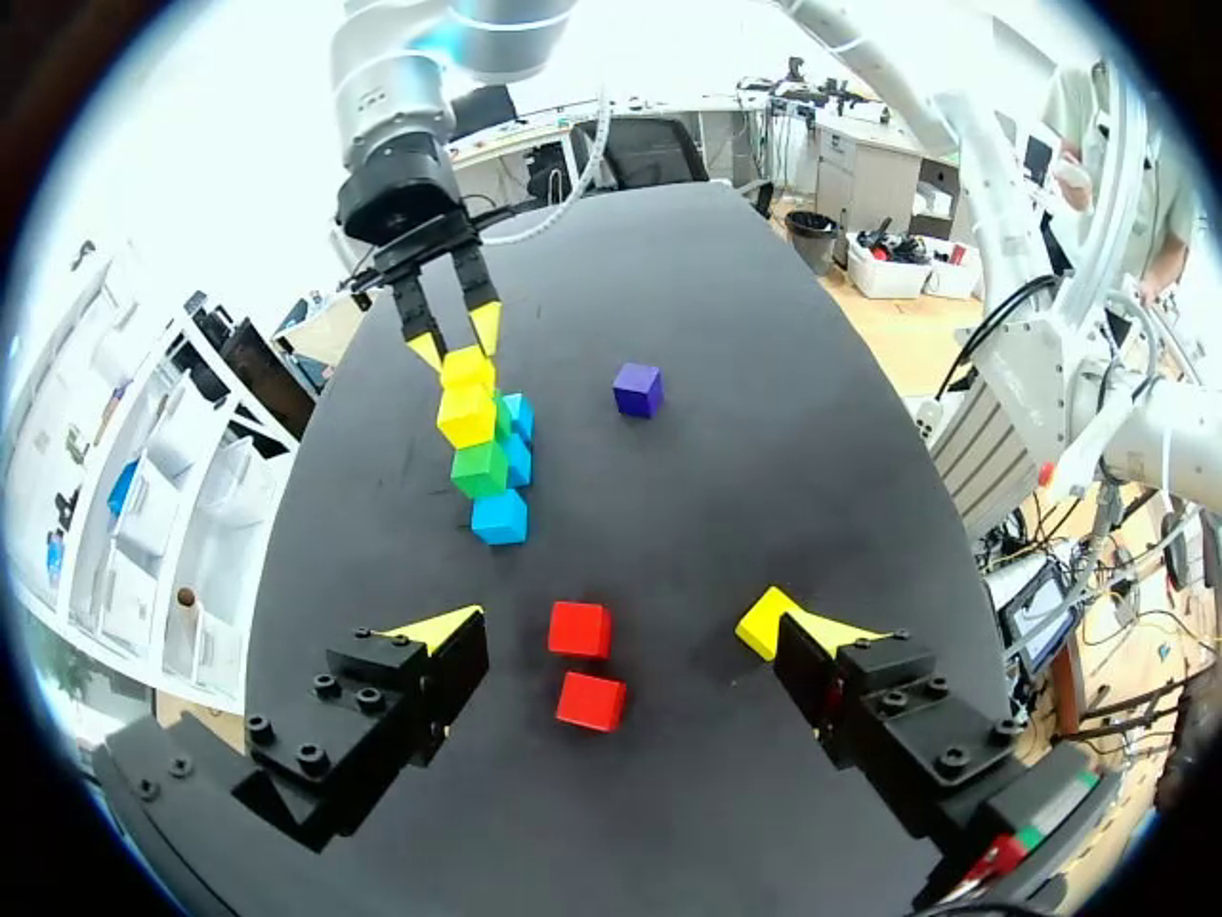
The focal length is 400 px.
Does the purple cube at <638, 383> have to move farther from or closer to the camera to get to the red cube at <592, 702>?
Closer
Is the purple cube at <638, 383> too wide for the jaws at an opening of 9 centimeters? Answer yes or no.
No
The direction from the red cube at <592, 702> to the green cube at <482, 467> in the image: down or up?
Up
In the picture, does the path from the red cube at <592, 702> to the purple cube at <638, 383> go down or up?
Up
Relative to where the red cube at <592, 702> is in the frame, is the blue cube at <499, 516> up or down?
Up
